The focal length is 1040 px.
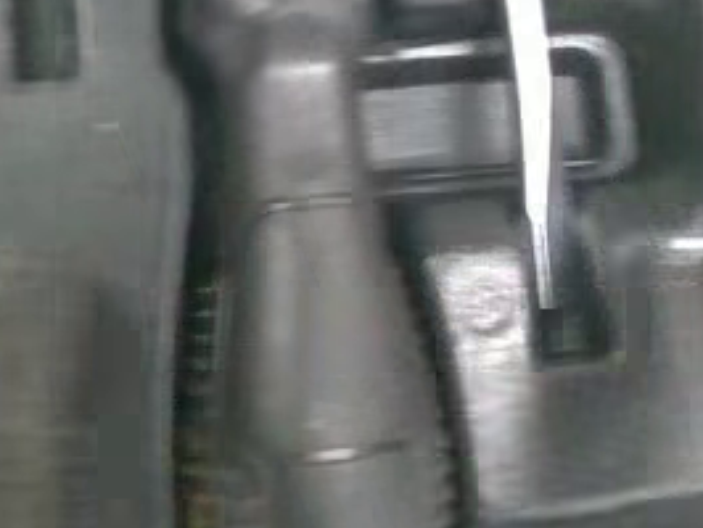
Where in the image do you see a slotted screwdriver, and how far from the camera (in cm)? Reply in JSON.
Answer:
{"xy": [305, 320], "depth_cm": 10.2}

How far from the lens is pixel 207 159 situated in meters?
0.110

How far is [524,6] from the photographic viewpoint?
0.116 m

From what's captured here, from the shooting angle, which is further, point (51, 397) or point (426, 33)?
point (426, 33)

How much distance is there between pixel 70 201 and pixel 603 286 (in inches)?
2.27

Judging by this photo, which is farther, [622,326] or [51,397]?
[622,326]

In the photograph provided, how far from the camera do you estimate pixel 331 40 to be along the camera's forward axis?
10.7 cm

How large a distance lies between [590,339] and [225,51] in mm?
50

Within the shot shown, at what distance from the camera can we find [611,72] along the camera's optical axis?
0.395ft

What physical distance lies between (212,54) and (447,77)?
2.8 centimetres

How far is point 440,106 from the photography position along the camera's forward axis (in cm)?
11.8

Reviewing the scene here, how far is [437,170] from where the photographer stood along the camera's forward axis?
11.7 cm

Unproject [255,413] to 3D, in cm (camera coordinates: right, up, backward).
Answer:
(-0.9, -1.4, -10.0)

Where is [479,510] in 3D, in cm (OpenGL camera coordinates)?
(1.3, -2.5, -11.1)

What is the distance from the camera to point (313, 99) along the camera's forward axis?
0.106 metres

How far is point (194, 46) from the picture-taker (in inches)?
4.31
